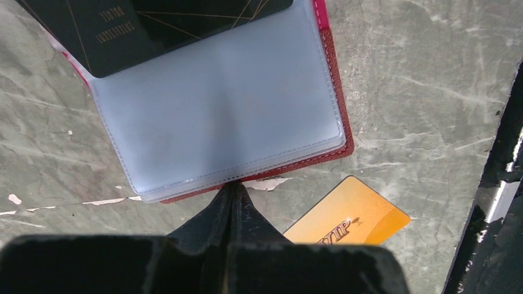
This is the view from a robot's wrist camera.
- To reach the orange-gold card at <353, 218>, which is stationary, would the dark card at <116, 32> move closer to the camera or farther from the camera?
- farther
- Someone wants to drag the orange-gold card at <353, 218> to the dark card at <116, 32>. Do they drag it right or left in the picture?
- left
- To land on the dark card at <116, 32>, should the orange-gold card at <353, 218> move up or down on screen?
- up
